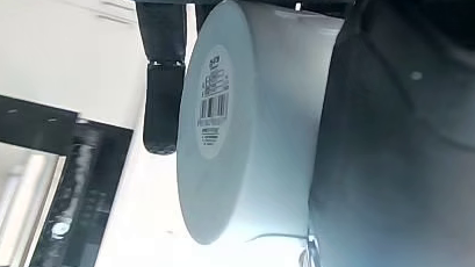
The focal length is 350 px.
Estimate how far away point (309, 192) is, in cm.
6.7
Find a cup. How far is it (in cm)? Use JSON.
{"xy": [245, 128], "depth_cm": 7.0}
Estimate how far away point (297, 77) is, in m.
0.070
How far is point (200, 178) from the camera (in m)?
0.089
